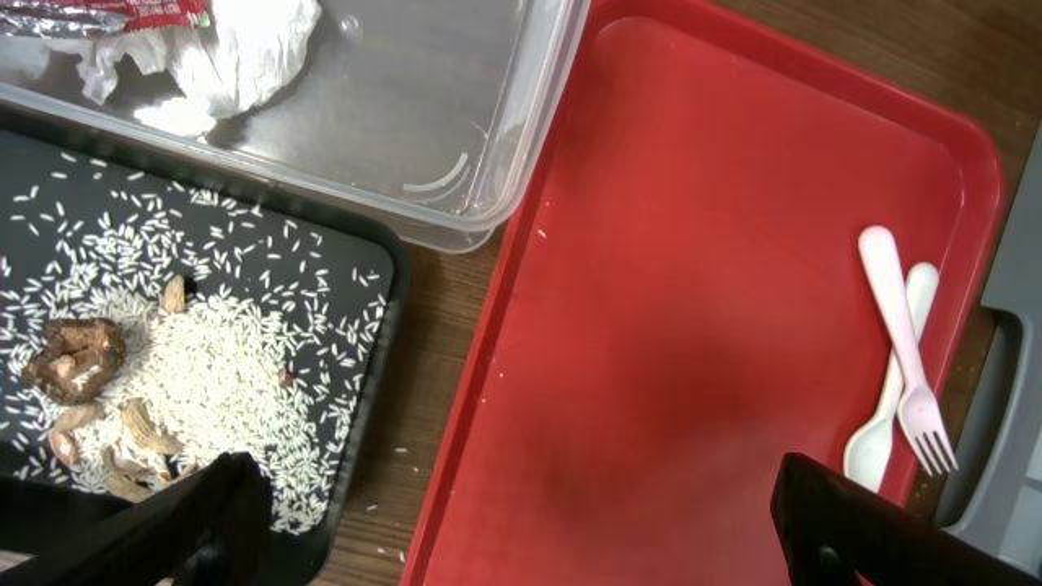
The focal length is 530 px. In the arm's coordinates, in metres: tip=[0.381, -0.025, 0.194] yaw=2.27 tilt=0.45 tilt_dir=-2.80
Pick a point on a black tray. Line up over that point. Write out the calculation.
Black tray: pixel (44, 511)
Going straight down, the gripper lands at: (460, 339)
Error right in the image ~ -0.202 m
Error up in the image ~ -0.082 m
Image right, in the arm's axes = (cos(yaw), sin(yaw)) = (cos(2.27), sin(2.27)) = (-0.644, 0.765)
Image up, in the arm's axes = (-sin(yaw), cos(yaw)) = (-0.765, -0.644)
Move = error right * image right + error up * image up = -0.202 * (-0.644, 0.765) + (-0.082) * (-0.765, -0.644) = (0.193, -0.102) m
Target = tip + move = (0.381, -0.025) + (0.193, -0.102) = (0.574, -0.127) m
Length of the move = sqrt(0.193**2 + (-0.102)**2) = 0.218 m
Lined up already (within 0.02 m)? 0.218 >= 0.02, so no
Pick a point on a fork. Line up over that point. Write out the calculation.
Fork: pixel (923, 430)
Going straight down, the gripper lands at: (460, 339)
Error right in the image ~ 0.292 m
Error up in the image ~ -0.060 m
Image right, in the arm's axes = (cos(yaw), sin(yaw)) = (cos(2.27), sin(2.27)) = (-0.644, 0.765)
Image up, in the arm's axes = (-sin(yaw), cos(yaw)) = (-0.765, -0.644)
Move = error right * image right + error up * image up = 0.292 * (-0.644, 0.765) + (-0.060) * (-0.765, -0.644) = (-0.142, 0.262) m
Target = tip + move = (0.381, -0.025) + (-0.142, 0.262) = (0.239, 0.237) m
Length of the move = sqrt((-0.142)**2 + 0.262**2) = 0.298 m
Lined up already (within 0.02 m)? 0.298 >= 0.02, so no
